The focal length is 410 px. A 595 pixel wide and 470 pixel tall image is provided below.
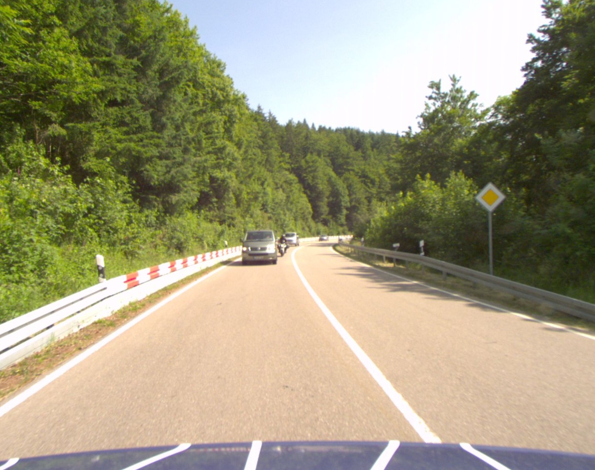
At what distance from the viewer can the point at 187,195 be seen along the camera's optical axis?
2528cm

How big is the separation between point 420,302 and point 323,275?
6.38 m

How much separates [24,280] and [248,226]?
132ft

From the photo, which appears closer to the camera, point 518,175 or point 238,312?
point 238,312

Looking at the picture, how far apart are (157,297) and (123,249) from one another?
547 centimetres

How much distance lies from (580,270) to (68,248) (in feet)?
48.4

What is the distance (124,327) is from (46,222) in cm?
566

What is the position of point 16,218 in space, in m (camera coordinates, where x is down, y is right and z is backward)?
(-0.47, -8.02, -10.79)

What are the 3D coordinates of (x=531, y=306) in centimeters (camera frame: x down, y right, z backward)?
(152, 493, -924)

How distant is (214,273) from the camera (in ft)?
59.1

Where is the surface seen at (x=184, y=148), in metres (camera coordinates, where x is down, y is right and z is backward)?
(-5.45, -7.31, -25.20)

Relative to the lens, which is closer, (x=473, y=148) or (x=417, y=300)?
(x=417, y=300)

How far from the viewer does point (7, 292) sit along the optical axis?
26.0 feet

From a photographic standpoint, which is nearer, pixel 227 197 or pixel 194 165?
pixel 194 165

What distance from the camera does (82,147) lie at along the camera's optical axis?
50.3 ft

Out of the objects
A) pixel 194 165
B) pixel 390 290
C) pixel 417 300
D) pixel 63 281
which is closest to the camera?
pixel 63 281

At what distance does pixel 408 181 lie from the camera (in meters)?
61.9

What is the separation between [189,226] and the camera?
28400mm

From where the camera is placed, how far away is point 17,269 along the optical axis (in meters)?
8.73

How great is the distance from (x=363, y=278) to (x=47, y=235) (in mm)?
10677

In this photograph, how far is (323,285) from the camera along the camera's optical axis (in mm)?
13154

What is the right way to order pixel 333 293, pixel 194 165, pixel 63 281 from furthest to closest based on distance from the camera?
pixel 194 165
pixel 333 293
pixel 63 281

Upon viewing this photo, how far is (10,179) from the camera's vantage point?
1350cm
